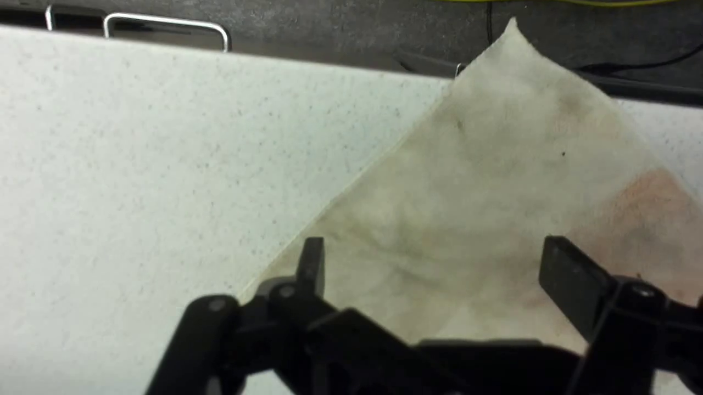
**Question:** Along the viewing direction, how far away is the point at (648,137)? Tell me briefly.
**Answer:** Close to 23.9 cm.

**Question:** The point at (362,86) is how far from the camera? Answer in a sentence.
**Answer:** The depth is 24.0 cm.

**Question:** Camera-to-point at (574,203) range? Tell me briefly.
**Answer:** Approximately 25.5 cm.

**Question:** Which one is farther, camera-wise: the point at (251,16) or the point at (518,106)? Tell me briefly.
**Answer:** The point at (251,16).

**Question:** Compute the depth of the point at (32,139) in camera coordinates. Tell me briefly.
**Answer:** Looks like 26.1 cm.

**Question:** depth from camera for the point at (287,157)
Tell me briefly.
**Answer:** Roughly 25.9 cm.

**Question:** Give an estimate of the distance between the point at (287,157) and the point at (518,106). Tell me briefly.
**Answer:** Roughly 14.3 cm.

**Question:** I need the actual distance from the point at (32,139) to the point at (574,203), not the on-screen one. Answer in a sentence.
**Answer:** My estimate is 35.1 cm.

